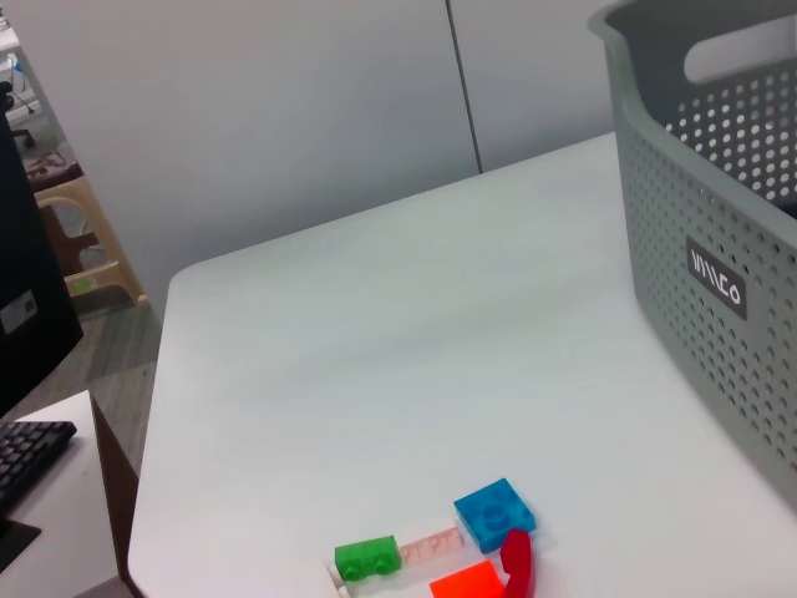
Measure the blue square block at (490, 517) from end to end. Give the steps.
Actual size ≈ 3.2 cm
Edges: (468, 529), (522, 501)
Size in the image = √((522 - 468)² + (529 - 501)²) = 61 px
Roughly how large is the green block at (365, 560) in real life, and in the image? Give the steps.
Actual size ≈ 3.2 cm
Edges: (337, 566), (399, 553)
Size in the image = √((399 - 337)² + (566 - 553)²) = 63 px
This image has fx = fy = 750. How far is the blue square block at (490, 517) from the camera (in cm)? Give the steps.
Depth = focal length · actual size / size in the image = 750 · 3.2 / 61 = 39.3 cm
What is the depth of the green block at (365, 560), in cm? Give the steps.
Depth = focal length · actual size / size in the image = 750 · 3.2 / 63 = 38.1 cm
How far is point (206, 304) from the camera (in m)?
0.69
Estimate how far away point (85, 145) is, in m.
0.76
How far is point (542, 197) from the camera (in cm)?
70.1
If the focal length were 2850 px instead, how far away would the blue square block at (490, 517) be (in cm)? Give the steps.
Depth = focal length · actual size / size in the image = 2850 · 3.2 / 61 = 149.5 cm
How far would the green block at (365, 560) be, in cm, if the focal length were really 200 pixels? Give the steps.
Depth = focal length · actual size / size in the image = 200 · 3.2 / 63 = 10.2 cm
